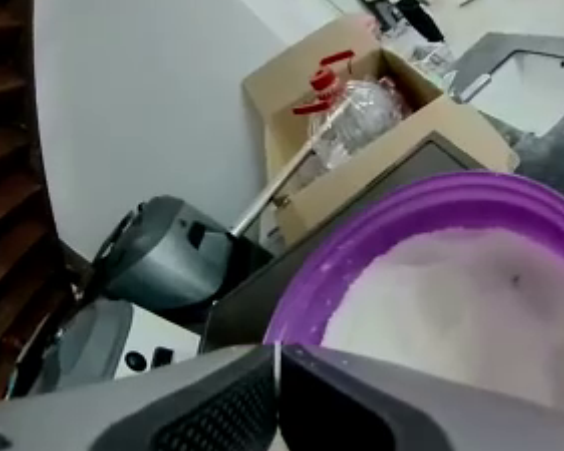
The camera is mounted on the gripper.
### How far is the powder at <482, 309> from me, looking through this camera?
About 14.0 cm.

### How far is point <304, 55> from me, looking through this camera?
About 113.2 cm.

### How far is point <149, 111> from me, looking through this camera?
About 126.3 cm.

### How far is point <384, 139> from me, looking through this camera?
About 65.7 cm.

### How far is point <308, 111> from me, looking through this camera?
About 64.7 cm.

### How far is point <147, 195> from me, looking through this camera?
About 149.3 cm.

